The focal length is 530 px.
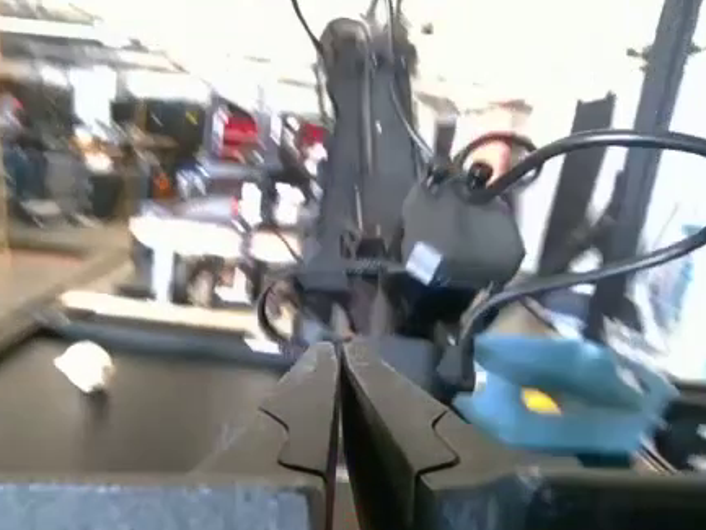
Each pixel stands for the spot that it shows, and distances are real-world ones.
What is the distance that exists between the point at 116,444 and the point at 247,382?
18.7 centimetres

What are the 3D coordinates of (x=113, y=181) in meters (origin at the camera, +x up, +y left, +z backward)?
(0.715, 2.053, -4.338)

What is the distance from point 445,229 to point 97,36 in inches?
186.81

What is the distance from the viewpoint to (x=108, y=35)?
4118mm

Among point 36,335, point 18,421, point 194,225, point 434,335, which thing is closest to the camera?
point 434,335

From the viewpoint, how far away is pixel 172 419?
1.651 feet

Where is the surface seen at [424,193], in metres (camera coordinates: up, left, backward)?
(0.040, -0.039, -0.303)

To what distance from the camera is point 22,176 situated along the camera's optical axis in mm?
4194

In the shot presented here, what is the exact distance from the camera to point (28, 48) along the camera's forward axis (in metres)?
4.026

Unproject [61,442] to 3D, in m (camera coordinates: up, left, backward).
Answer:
(-0.157, 0.256, -0.434)

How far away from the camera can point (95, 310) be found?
2.388 ft

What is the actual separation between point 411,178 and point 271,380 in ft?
1.070

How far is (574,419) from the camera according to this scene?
21.10 inches

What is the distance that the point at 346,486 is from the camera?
44.1 cm

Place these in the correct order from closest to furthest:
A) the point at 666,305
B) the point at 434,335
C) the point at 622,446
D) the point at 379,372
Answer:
the point at 379,372 < the point at 434,335 < the point at 622,446 < the point at 666,305

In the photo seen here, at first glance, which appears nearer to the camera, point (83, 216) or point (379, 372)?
point (379, 372)

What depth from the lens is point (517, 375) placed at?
0.661 m

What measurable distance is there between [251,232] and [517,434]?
1.314m

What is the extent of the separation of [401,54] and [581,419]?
38.6cm

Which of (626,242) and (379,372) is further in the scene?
(626,242)

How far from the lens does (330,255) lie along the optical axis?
627mm

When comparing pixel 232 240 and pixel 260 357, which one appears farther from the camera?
pixel 232 240

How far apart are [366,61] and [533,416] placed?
1.198ft
